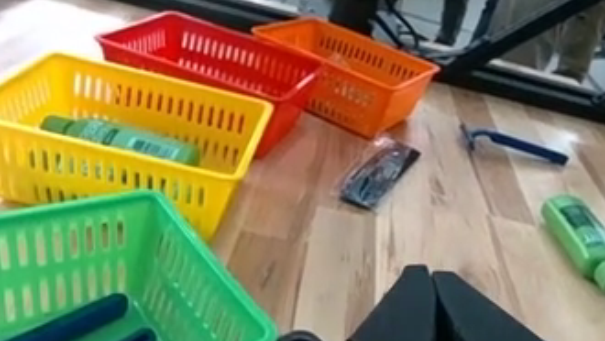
Is pixel (266, 213) less than 90 cm away from where the picture was taken? Yes or no?
yes

is the camera less than 65 cm away from pixel (380, 277)
Yes or no?
yes

How far off is pixel (99, 77) from whoever took this picture? Round it. Reply in plain English.
Looks like 47 cm.

Is the camera more than 40 cm away from pixel (252, 310)? Yes or no?
no

For this image, determine the depth of pixel (387, 219). Round it. Reply in plain English.
I'd estimate 47 cm.

